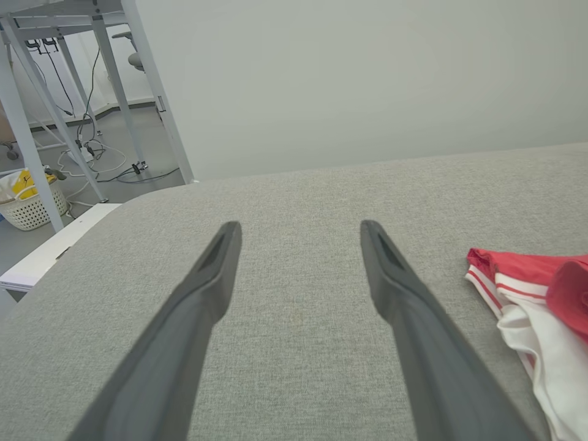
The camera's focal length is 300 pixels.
what is distance of pixel 528,298 to the camera
Measure in meters.
Looks like 0.203 m.
What distance separates the basket at 29,205 from pixel 532,249? Measure in meters.
I'd say 1.582 m.
What distance separates the basket at 29,205 from the camera? Measure in meters.
I'd estimate 1.166 m.
Which is farther away in this picture, pixel 101,207 or pixel 532,249?
Pixel 101,207 is further.
From the camera, how far is pixel 101,299? Measure in meters.
Estimated at 0.286 m.
Distance of pixel 41,140 from the lens? Measure in meters.
Its depth is about 2.293 m.
